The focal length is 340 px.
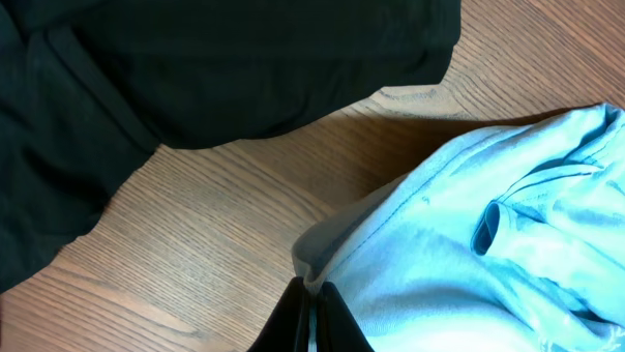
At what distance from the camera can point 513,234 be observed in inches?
9.31

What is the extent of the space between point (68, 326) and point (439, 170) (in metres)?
0.337

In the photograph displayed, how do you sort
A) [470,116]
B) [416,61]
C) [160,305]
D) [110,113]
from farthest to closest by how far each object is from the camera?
1. [160,305]
2. [470,116]
3. [416,61]
4. [110,113]

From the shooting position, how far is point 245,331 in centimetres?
30.3

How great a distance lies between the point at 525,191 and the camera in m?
0.238

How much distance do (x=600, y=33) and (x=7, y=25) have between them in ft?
1.350

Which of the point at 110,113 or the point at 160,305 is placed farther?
the point at 160,305

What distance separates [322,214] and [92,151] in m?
0.172

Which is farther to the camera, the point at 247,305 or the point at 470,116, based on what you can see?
the point at 247,305

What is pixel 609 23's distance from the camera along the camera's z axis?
0.251 metres

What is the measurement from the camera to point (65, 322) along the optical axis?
0.296 m

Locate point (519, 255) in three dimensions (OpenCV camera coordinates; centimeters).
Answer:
(15.2, 5.8, 24.3)

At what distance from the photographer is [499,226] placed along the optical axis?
0.231 m

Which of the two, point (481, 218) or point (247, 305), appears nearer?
point (481, 218)

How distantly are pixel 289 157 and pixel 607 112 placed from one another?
0.802 ft

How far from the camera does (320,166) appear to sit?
27.0 centimetres

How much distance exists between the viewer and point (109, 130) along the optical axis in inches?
8.61

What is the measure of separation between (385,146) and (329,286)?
0.645ft

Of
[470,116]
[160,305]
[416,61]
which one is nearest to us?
[416,61]

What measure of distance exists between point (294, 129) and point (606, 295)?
0.276 meters

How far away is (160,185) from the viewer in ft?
0.885

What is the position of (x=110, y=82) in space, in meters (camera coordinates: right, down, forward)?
(-0.125, -0.058, 0.207)

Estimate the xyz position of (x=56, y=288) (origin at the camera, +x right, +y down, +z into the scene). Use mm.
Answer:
(-220, 96, 288)
